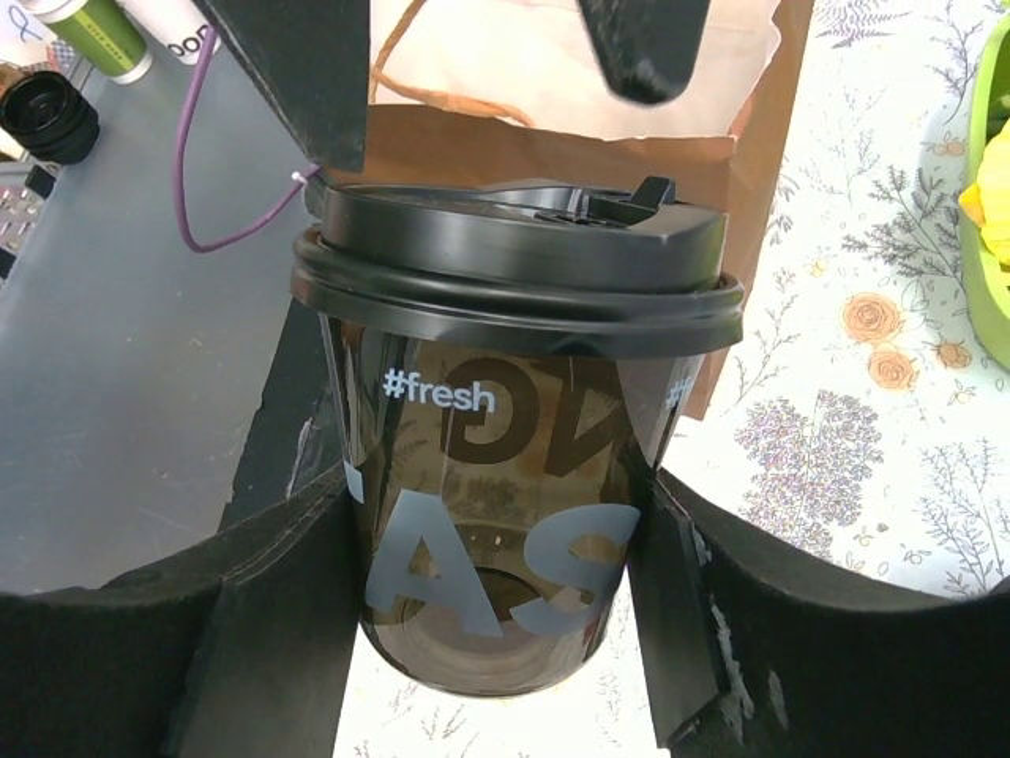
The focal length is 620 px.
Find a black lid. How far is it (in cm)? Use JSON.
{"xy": [531, 267], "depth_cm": 8.6}
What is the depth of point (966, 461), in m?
0.38
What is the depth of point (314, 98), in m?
0.14
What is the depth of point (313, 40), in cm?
13.9
